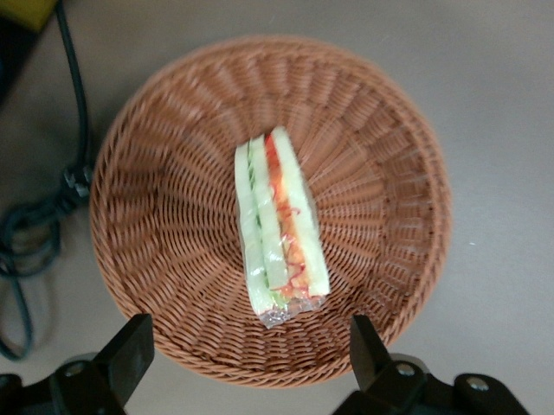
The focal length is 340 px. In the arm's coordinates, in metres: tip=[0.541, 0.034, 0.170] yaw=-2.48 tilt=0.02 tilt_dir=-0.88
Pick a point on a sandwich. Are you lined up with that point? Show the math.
Sandwich: pixel (279, 226)
Spot straight below the gripper: (259, 285)
Offset right in the picture ~ 0.012 m
Offset up in the picture ~ 0.032 m
Picture right, in the arm's axes = (cos(yaw), sin(yaw)) = (cos(-2.48), sin(-2.48)) = (-0.789, -0.614)
Picture up, in the arm's axes = (-sin(yaw), cos(yaw)) = (0.614, -0.789)
Move = offset right * picture right + offset up * picture up = 0.012 * (-0.789, -0.614) + 0.032 * (0.614, -0.789) = (0.010, -0.033) m
Target = tip + move = (0.541, 0.034) + (0.010, -0.033) = (0.551, 0.001) m
Distance to move = sqrt(0.010**2 + (-0.033)**2) = 0.034 m
Lined up (within 0.02 m)? 0.034 >= 0.02, so no
